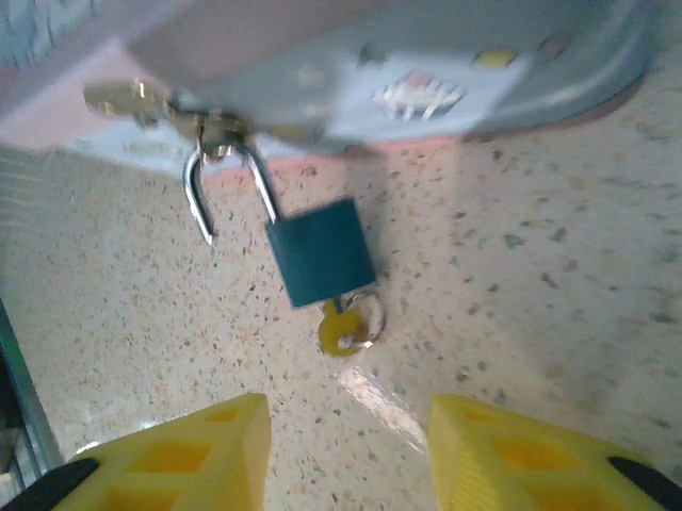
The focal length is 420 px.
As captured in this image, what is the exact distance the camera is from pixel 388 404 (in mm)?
113

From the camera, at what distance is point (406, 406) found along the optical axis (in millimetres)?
110

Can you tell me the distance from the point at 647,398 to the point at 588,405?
10mm

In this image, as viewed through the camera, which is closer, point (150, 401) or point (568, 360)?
point (568, 360)

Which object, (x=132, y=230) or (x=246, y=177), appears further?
(x=132, y=230)

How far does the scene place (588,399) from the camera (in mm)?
84

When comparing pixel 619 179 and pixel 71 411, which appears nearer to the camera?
pixel 619 179

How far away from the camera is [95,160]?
26.5cm

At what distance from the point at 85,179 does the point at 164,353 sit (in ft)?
0.509

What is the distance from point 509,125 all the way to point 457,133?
1.3 cm

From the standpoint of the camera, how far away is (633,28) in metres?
0.078

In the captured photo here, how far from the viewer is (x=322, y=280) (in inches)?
4.33

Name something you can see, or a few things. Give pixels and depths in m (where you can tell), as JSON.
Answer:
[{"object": "silvery shackle", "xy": [229, 177], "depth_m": 0.169}, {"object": "padlock", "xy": [319, 252], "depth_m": 0.109}, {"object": "clasp", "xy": [208, 133]}, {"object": "key", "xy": [341, 331], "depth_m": 0.123}, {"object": "small ring", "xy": [367, 314]}]

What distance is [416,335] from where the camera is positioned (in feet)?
0.361

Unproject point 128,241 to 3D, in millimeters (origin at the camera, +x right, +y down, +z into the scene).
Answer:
(-116, -10, 225)

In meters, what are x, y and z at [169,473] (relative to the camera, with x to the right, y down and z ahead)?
(-0.026, 0.032, 0.062)

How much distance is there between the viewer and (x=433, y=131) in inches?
4.22

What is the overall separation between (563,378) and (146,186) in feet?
0.678
